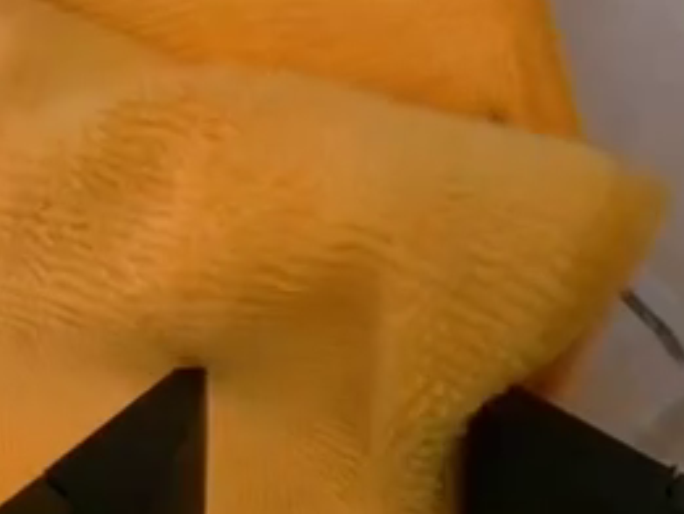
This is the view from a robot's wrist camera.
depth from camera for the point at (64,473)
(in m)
0.072 meters
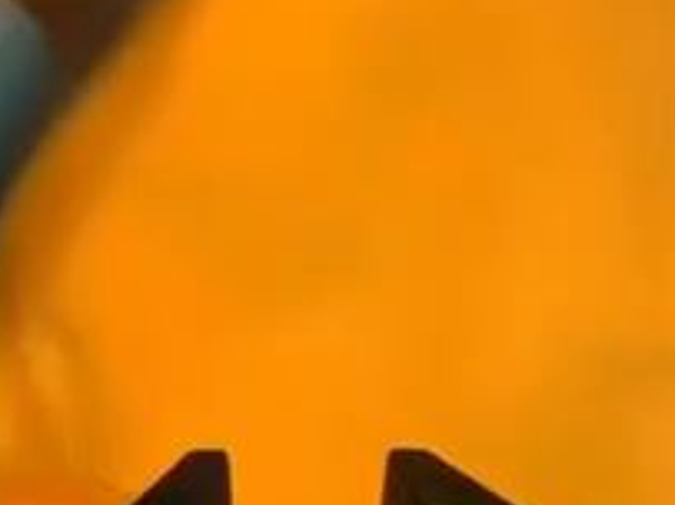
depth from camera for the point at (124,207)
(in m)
0.210 meters
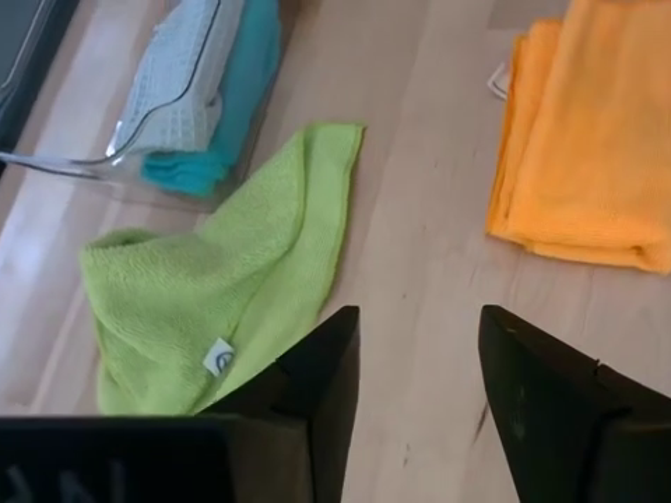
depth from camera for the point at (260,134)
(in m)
0.362 meters
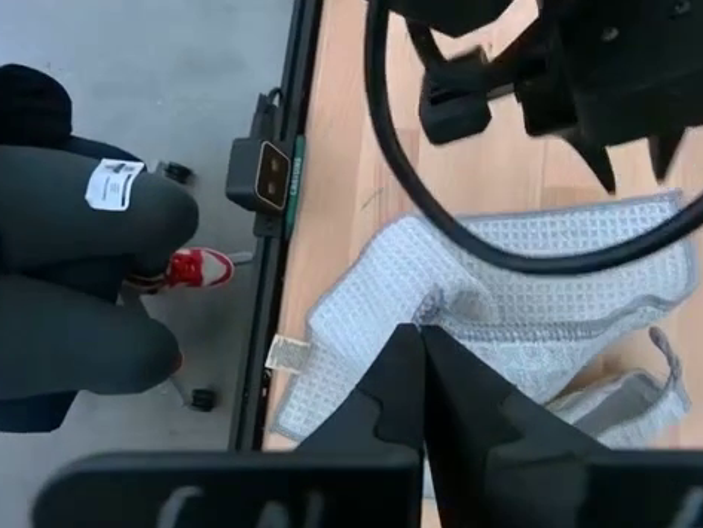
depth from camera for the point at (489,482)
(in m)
0.060 meters
